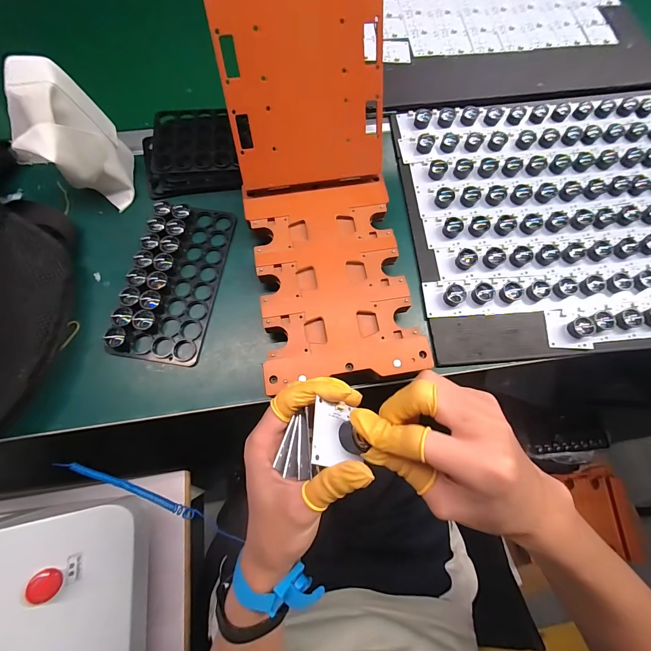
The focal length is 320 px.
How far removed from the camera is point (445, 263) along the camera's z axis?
1.278 feet

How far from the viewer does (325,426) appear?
0.212m

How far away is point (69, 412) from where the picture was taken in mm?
334

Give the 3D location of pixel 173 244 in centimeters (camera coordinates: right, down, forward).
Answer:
(-17.8, -9.5, 37.4)

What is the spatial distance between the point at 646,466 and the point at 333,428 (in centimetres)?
140.7

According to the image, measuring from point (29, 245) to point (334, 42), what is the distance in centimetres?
38.6

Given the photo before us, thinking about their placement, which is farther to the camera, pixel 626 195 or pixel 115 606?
pixel 626 195

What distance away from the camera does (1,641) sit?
31.2cm

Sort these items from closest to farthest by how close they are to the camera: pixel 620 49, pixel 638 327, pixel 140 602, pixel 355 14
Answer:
1. pixel 355 14
2. pixel 638 327
3. pixel 140 602
4. pixel 620 49

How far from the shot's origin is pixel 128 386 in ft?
1.186

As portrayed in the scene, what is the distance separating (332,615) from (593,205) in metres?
0.604

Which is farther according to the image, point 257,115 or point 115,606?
point 115,606

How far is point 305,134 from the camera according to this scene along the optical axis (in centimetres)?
34.6

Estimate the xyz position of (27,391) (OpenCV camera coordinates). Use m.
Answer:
(-0.290, 0.064, 0.311)

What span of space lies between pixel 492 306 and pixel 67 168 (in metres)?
0.491

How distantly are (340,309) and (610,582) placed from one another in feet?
0.984

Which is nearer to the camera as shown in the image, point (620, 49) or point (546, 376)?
point (620, 49)

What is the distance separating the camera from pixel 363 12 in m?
0.297

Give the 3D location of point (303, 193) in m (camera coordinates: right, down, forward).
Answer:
(-0.026, -0.157, 0.379)

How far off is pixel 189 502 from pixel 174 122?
562 millimetres

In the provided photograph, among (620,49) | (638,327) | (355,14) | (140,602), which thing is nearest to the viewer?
(355,14)

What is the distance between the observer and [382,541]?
40.8 cm

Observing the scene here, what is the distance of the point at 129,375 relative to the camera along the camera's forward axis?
1.193 feet
